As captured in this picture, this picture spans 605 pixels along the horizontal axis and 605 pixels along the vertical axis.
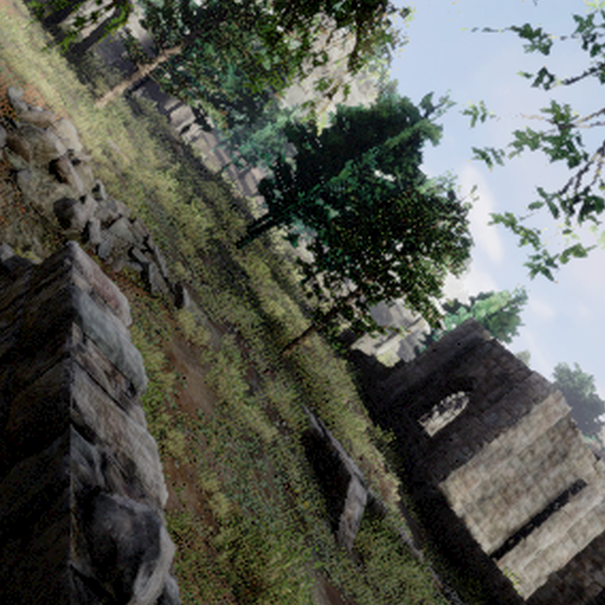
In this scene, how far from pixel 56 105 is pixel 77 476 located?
14.9 meters

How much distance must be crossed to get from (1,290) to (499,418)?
2469 centimetres

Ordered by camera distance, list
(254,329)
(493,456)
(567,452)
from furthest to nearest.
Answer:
(567,452)
(493,456)
(254,329)

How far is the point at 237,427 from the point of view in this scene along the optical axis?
1414cm

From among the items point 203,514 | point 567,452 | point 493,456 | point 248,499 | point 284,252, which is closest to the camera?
point 203,514

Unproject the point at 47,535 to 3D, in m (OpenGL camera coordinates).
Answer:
(-0.94, -0.83, -2.67)

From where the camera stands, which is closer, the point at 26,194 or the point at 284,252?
the point at 26,194

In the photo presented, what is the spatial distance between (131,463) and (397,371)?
1157 inches

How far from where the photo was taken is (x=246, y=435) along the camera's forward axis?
1429 cm

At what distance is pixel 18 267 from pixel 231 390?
817cm

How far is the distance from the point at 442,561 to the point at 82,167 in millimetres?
17841

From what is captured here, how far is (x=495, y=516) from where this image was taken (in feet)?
97.7

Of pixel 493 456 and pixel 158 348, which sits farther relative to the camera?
pixel 493 456

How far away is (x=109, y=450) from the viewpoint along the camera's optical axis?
349 cm

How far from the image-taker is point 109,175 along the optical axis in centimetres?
1696

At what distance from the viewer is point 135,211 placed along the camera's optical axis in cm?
1738

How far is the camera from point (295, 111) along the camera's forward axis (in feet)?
178

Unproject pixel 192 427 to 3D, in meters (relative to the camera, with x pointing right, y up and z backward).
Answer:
(-1.85, -1.96, -11.86)

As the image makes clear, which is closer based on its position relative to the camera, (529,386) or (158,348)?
(158,348)

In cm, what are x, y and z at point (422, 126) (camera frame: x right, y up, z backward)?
(539, 797, -3001)

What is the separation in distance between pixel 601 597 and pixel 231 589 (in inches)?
666

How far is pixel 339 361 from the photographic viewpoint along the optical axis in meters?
30.8

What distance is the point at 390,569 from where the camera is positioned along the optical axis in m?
17.9
